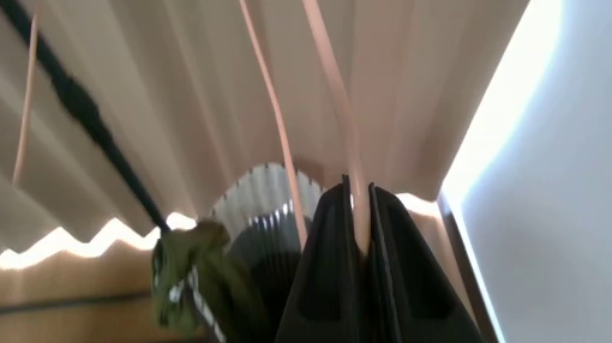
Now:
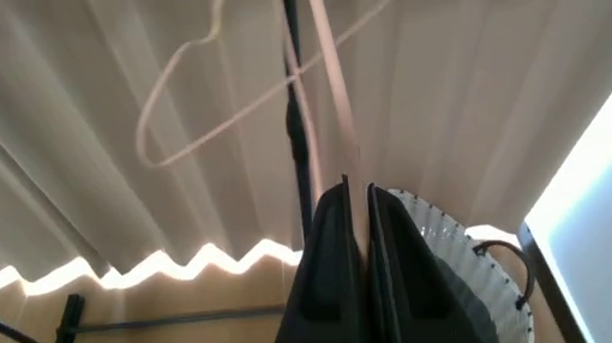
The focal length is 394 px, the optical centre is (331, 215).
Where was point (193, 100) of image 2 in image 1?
[33, 70]
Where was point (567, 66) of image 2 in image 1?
[463, 22]
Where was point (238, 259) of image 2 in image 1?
[144, 234]
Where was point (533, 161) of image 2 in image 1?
[444, 125]
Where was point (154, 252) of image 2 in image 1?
[53, 230]
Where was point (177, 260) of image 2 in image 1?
[78, 238]
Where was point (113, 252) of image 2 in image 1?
[6, 232]
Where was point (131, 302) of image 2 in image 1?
[30, 283]
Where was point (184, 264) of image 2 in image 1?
[87, 241]
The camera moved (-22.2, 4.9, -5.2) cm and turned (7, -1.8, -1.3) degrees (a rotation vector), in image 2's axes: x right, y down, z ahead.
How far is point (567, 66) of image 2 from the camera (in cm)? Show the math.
In image 1: (463, 22)
Lens distortion: small
Without the rotation = (463, 22) rotated by (-7, 1.8, 1.3) degrees = (474, 80)
Parallax in x = 474 − 567 = -93 px
Pixels from centre = 474 − 331 = 143 px
Depth = (focal length × move right − pixels from centre × move ahead) ÷ parallax = (394 × (-22.2) − 143 × (-5.2)) ÷ (-93) = (-8746.8 − (-743.6)) ÷ (-93) = -8003.2 ÷ (-93) = 86.1 cm
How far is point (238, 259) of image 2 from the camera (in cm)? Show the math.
In image 1: (144, 234)
Lens distortion: small
Without the rotation = (144, 234) rotated by (-7, 1.8, 1.3) degrees = (156, 278)
Parallax in x = 156 − 238 = -82 px
Pixels from centre = 156 − 331 = -175 px
Depth = (focal length × move right − pixels from centre × move ahead) ÷ parallax = (394 × (-22.2) − (-175) × (-5.2)) ÷ (-82) = (-8746.8 − 910) ÷ (-82) = -9656.8 ÷ (-82) = 117.8 cm
